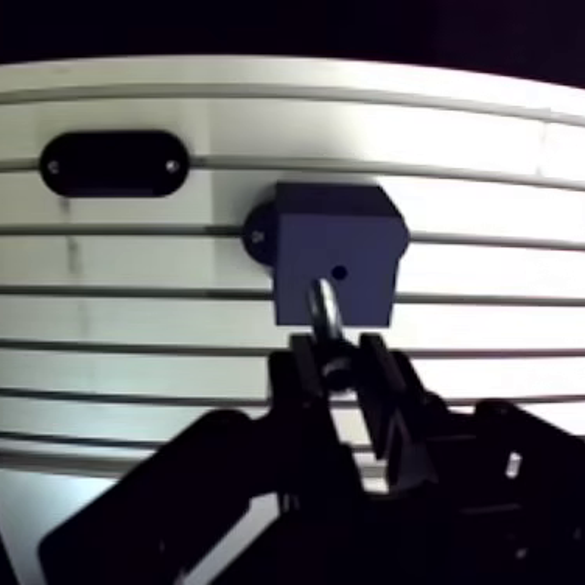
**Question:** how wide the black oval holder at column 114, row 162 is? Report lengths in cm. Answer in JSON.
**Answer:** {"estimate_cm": 4.5}

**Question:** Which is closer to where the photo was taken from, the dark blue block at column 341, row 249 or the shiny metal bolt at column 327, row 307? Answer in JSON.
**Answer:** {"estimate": "shiny metal bolt"}

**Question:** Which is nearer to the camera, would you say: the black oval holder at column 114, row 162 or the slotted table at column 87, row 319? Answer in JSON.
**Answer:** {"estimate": "black oval holder"}

